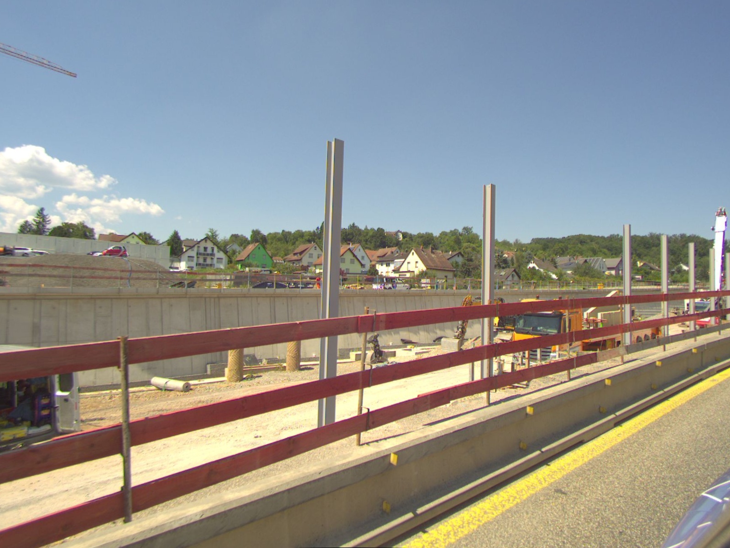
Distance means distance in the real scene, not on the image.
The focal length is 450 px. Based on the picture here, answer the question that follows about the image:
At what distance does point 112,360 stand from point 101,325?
1.88 meters

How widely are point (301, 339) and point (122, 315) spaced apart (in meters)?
12.2

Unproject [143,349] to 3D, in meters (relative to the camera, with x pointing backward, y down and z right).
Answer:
(-25.33, 4.10, -12.58)

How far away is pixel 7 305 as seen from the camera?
21.5 meters

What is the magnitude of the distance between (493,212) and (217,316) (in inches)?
879

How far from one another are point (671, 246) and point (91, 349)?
2921cm

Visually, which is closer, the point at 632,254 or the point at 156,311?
the point at 632,254

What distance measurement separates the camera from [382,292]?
39106 millimetres

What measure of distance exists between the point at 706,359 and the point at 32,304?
87.2 feet

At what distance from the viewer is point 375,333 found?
32.8 m

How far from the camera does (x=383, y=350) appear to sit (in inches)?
1310

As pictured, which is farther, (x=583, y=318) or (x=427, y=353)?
(x=427, y=353)

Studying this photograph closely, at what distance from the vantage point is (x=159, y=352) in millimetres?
26002

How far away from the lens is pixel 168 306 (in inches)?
1062

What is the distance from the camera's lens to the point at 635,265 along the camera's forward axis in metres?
18.0

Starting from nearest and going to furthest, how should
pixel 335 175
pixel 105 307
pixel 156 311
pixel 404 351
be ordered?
pixel 335 175
pixel 105 307
pixel 156 311
pixel 404 351

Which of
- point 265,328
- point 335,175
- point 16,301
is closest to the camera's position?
point 335,175

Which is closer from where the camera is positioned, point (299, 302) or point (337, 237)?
point (337, 237)

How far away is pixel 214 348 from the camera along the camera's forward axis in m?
28.6

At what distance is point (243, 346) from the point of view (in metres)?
29.9

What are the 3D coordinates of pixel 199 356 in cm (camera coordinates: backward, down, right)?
(-2777, 492, -1026)

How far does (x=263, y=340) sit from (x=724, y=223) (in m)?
58.5

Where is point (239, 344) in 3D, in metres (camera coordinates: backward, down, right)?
(-26.64, 4.01, -7.45)
